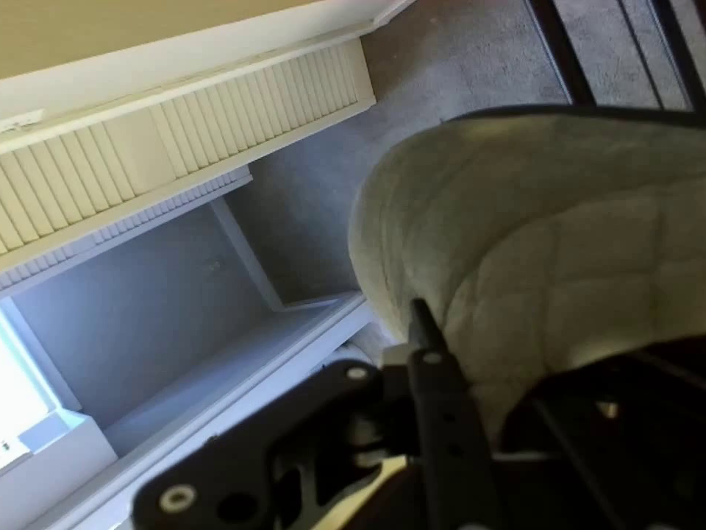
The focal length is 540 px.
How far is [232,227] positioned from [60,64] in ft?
6.980

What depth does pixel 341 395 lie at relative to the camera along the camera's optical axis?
0.111 meters

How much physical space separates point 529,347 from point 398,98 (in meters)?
1.834

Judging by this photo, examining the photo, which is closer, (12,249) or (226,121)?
(12,249)

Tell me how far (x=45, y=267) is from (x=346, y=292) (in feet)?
4.282

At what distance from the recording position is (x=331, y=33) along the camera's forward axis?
1.604 meters

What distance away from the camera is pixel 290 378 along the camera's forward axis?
7.260 feet

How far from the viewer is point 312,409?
10.7 cm

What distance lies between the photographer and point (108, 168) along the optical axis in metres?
1.275

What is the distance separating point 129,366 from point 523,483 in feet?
8.998

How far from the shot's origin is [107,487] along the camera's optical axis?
172.5cm

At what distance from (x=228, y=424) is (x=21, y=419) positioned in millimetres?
1042

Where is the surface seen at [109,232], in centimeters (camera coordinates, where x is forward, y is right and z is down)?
(230.7, -104.5, -13.7)

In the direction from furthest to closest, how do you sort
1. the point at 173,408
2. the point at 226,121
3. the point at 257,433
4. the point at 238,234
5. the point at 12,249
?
the point at 238,234 → the point at 173,408 → the point at 226,121 → the point at 12,249 → the point at 257,433

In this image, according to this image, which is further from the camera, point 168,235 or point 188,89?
point 168,235

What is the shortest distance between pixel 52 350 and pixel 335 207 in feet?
4.548

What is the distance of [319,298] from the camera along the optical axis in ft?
9.371

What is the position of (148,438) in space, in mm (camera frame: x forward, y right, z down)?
(2083, -796, 674)

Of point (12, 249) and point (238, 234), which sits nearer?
point (12, 249)

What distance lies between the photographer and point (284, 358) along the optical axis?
2.226 meters

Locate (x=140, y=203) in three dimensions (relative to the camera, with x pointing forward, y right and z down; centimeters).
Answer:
(135.8, -53.7, -15.5)

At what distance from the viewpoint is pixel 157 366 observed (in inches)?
104.82

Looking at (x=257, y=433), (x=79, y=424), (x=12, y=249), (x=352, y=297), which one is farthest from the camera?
(x=352, y=297)
